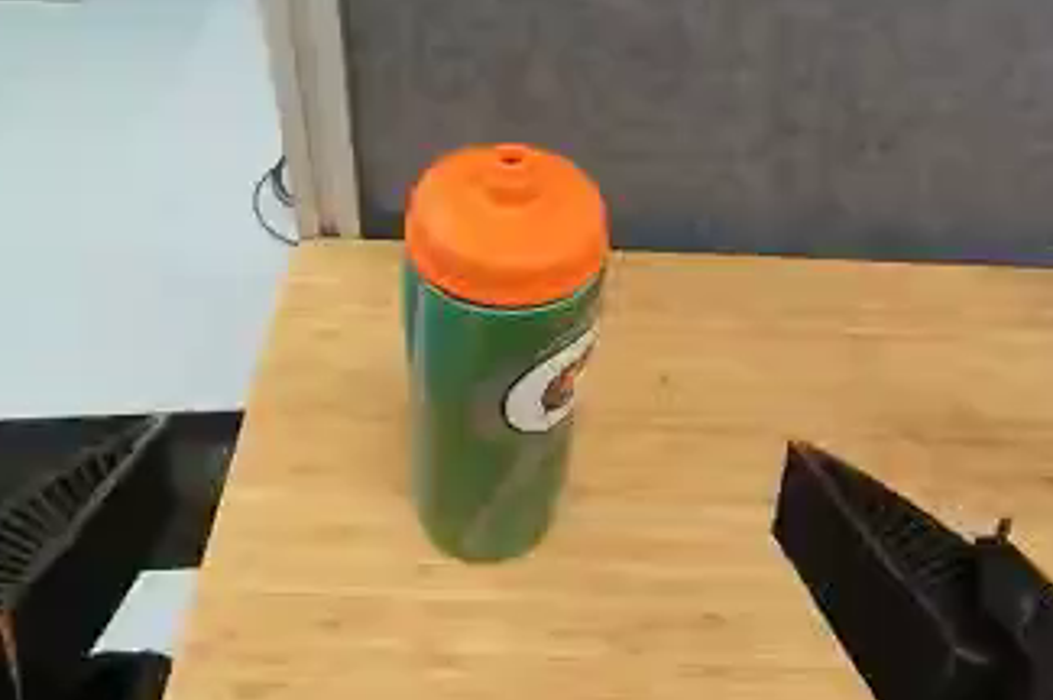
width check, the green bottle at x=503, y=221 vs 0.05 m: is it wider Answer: Yes
